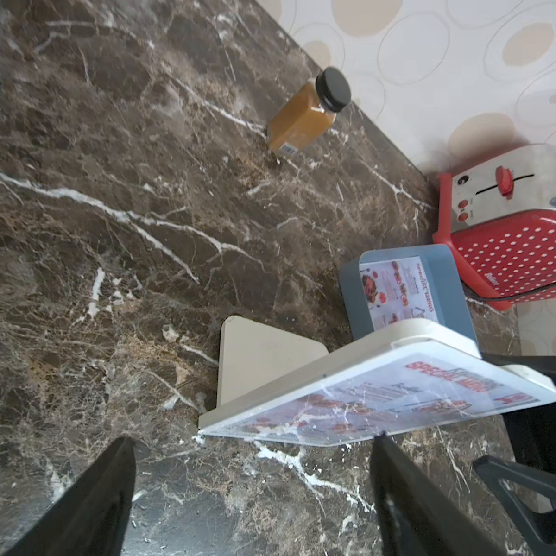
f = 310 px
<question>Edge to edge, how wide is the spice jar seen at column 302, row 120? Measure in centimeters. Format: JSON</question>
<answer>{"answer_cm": 5.3}</answer>
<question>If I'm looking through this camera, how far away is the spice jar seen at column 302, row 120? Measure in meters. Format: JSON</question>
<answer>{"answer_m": 0.357}</answer>
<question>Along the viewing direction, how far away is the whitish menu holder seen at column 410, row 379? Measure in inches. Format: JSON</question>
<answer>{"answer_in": 6.9}</answer>
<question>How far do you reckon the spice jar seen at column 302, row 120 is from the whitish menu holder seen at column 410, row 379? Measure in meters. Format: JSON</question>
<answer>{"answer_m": 0.289}</answer>
